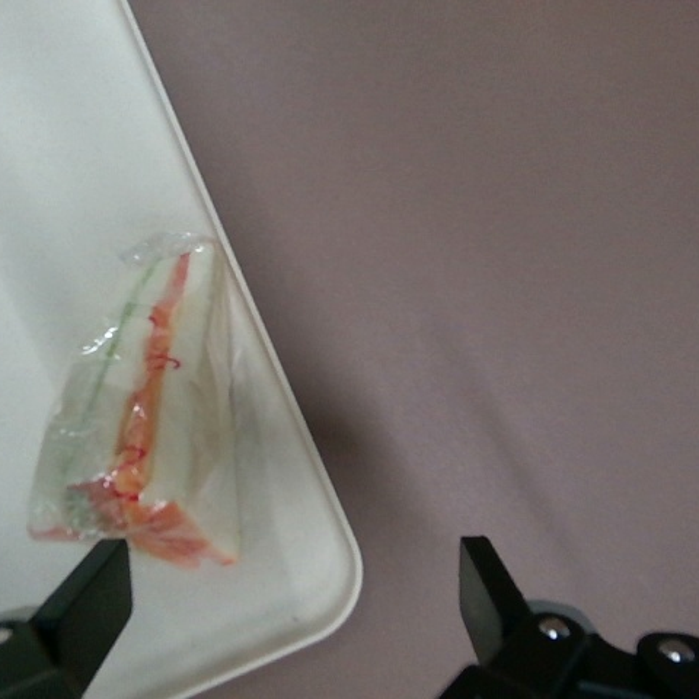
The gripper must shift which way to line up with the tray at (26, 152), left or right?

Left

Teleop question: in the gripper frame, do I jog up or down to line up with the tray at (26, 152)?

Up

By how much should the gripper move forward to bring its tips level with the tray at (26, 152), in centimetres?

14.3 cm

